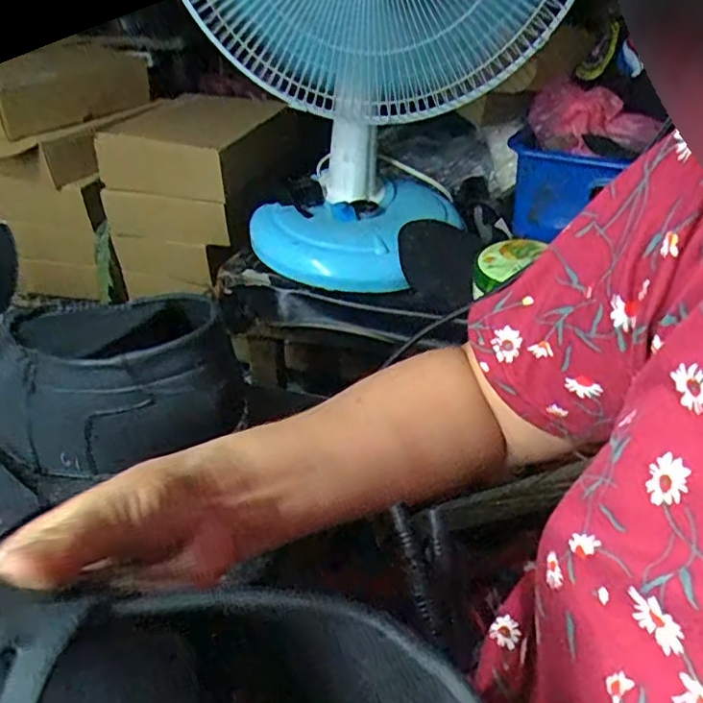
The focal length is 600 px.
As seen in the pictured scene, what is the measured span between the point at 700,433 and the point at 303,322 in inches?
23.04

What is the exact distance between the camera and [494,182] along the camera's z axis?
861 millimetres

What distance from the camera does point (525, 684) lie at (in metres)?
0.31

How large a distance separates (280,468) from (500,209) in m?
0.65

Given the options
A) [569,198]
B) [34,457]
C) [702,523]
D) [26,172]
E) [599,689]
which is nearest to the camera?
[702,523]

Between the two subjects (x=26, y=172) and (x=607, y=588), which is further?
(x=26, y=172)

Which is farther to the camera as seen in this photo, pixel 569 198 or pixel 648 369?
pixel 569 198

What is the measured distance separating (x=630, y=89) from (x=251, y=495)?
0.69m

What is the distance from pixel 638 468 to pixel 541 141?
58.5 cm

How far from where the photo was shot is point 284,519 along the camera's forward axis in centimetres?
30.0

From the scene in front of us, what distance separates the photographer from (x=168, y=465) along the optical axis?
0.892 feet

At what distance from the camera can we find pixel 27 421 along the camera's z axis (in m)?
0.40

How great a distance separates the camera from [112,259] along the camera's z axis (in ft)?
3.28

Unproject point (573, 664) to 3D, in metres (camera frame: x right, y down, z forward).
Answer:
(0.087, 0.123, 0.237)

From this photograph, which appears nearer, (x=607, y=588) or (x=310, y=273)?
(x=607, y=588)

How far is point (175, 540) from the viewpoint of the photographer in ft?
0.85

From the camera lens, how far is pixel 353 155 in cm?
78.3

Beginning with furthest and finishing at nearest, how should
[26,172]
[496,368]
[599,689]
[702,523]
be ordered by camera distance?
[26,172] → [496,368] → [599,689] → [702,523]

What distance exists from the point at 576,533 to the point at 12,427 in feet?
1.20

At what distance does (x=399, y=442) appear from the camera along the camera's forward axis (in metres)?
0.34

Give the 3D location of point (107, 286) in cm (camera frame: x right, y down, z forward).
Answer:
(-42.8, -11.3, 105.6)

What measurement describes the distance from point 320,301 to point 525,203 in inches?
10.75

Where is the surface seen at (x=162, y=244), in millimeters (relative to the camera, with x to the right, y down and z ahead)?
(-307, -174, 982)
